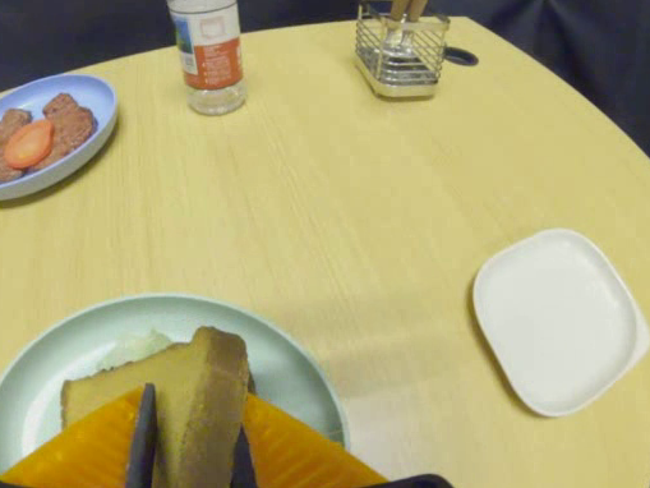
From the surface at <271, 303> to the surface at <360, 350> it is 68 mm.
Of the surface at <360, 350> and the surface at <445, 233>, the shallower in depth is the surface at <360, 350>.
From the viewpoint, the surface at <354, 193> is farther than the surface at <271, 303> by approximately 75 mm.
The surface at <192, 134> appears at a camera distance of 379 mm.
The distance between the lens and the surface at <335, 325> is 257 mm.
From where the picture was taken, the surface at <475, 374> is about 238 mm away.
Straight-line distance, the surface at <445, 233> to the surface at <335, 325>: 124 mm.
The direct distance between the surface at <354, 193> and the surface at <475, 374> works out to 189 mm.
